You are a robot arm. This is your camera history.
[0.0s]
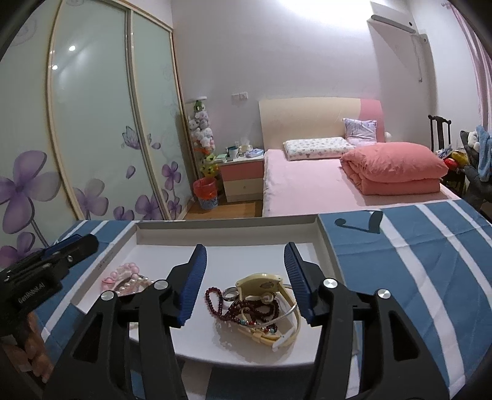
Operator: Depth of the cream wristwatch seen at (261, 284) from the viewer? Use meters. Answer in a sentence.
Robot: I'd say 0.17 metres.
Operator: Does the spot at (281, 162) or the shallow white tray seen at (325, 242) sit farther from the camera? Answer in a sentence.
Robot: The spot at (281, 162) sits farther back.
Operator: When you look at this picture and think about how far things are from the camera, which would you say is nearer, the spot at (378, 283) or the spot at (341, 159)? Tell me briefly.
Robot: Closer: the spot at (378, 283)
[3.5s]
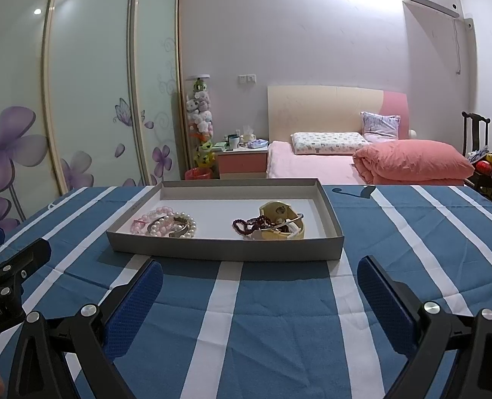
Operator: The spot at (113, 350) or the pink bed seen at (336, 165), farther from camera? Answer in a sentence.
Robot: It would be the pink bed seen at (336, 165).
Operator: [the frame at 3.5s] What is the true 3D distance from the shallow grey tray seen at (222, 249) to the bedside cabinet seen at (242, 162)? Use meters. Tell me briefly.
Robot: Straight line: 1.84 metres.
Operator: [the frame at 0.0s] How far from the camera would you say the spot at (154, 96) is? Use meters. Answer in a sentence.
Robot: The depth is 1.44 metres.
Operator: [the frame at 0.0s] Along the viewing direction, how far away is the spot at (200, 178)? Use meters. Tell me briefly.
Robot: 2.28 metres.
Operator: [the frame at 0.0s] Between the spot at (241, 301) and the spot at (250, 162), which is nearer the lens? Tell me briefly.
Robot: Going with the spot at (241, 301).
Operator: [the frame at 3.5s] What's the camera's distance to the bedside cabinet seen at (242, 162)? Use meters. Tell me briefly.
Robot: Around 2.07 metres.
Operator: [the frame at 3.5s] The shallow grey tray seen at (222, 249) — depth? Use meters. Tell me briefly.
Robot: Close to 0.28 metres.
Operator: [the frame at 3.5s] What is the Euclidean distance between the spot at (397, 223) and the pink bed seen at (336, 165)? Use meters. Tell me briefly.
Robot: Looks like 1.30 metres.
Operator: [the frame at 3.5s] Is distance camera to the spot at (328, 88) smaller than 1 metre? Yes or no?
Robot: No.
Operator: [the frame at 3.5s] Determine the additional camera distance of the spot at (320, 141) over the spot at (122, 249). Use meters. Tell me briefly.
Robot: Estimated 1.51 metres.
